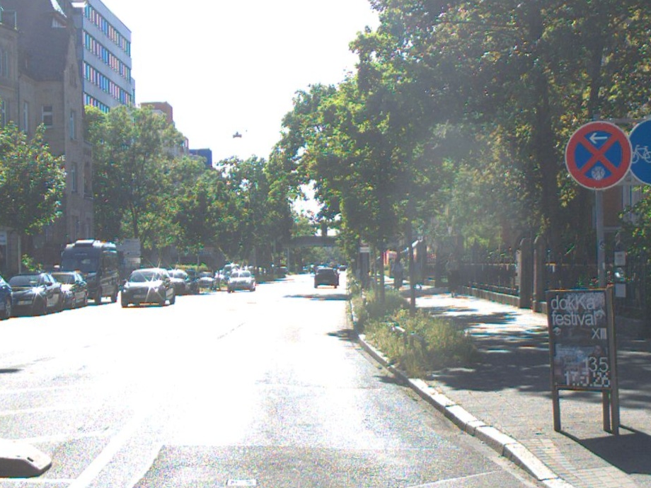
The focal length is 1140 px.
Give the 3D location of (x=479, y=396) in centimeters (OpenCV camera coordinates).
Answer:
(181, 171, 1350)

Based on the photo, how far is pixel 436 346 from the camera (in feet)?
58.4

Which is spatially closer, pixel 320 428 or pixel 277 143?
pixel 320 428

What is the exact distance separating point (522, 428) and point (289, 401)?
131 inches

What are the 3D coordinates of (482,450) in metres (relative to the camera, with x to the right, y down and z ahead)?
(1.38, 1.74, 10.12)

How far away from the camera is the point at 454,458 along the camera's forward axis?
9631 millimetres

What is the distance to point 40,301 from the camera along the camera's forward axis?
39445 mm

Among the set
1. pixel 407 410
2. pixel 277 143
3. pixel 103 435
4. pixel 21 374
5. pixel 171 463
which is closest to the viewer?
pixel 171 463

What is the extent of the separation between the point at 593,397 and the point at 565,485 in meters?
4.32

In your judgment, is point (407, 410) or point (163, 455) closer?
point (163, 455)

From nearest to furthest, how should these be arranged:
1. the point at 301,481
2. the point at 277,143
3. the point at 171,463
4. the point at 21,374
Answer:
the point at 301,481, the point at 171,463, the point at 21,374, the point at 277,143

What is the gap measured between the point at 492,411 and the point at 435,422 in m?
0.61

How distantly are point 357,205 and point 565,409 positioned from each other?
25663mm

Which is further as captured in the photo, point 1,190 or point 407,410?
point 1,190

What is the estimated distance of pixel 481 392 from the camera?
13.7 meters

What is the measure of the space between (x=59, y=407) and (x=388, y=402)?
3.87m

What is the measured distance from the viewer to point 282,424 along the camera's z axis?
11293mm

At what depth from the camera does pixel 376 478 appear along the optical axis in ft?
27.9

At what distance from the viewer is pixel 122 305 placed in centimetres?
4579

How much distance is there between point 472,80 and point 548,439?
17490 millimetres

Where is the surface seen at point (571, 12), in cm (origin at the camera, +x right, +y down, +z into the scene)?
(486, -437, 2296)

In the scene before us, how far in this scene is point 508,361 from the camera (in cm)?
1704

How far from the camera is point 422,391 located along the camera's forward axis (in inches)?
598
